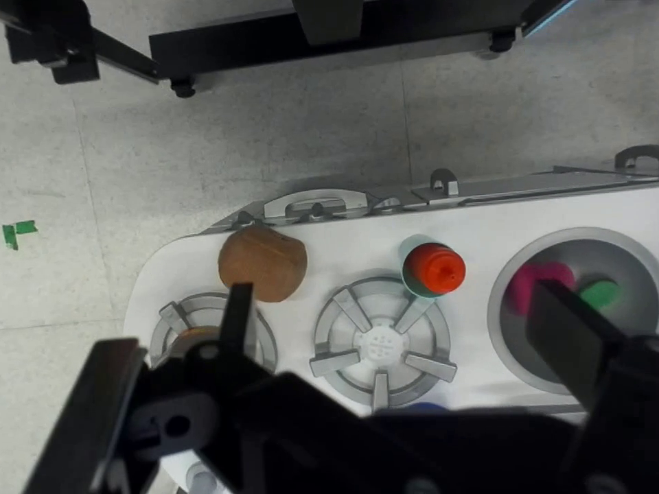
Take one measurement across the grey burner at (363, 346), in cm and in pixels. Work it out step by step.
Real size ≈ 13.3 cm
Endpoints: (314, 356), (448, 329)
Apparent size = √((448 − 314)² + (356 − 329)²) = 137 px
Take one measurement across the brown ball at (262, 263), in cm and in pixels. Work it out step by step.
Real size ≈ 7.6 cm
Endpoints: (221, 247), (302, 279)
Apparent size = √((302 − 221)² + (279 − 247)²) = 87 px
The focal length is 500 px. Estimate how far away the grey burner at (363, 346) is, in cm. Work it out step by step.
Depth = focal length × real size ÷ apparent size = 500 × 13.3 ÷ 137 = 48.5 cm
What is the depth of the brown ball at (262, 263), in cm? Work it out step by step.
Depth = focal length × real size ÷ apparent size = 500 × 7.6 ÷ 87 = 43.7 cm
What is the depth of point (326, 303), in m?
0.50
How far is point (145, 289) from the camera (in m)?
0.52
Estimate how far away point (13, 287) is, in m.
1.03
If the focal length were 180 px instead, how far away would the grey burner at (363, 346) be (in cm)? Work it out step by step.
Depth = focal length × real size ÷ apparent size = 180 × 13.3 ÷ 137 = 17.5 cm
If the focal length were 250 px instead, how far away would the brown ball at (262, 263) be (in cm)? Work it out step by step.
Depth = focal length × real size ÷ apparent size = 250 × 7.6 ÷ 87 = 21.8 cm
